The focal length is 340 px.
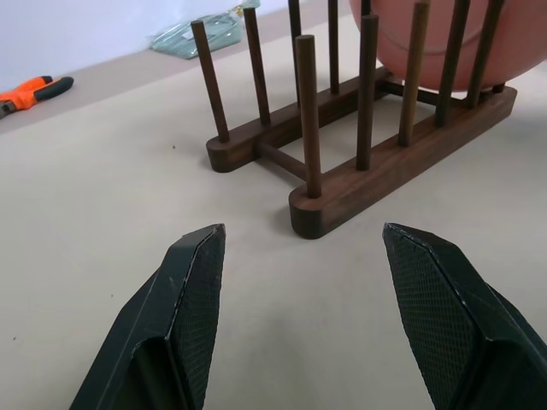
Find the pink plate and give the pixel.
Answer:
(444, 42)

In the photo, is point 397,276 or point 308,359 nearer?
point 397,276

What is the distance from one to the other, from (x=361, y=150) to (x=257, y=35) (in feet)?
0.35

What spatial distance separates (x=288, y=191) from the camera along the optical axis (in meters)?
0.22

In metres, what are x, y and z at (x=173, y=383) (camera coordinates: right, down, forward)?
(-0.019, 0.033, 0.063)

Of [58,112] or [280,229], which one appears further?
[58,112]

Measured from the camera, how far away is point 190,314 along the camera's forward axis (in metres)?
0.07

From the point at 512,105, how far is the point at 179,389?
11.81 inches

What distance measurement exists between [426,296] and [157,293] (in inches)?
2.32

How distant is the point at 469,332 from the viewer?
0.199ft

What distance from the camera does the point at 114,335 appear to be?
61 mm

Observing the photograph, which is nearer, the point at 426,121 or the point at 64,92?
the point at 426,121

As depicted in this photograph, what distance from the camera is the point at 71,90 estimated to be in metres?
0.46

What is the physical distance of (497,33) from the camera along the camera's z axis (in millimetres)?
212

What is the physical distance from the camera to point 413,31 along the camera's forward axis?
0.17m

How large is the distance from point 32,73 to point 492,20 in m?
0.59

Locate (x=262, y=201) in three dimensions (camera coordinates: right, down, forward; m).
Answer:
(-0.007, -0.003, 0.216)

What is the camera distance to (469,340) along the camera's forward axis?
0.199 feet
